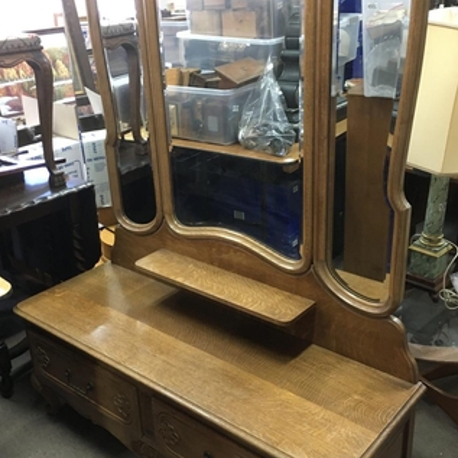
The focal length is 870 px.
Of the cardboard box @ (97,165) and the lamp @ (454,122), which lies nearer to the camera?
The lamp

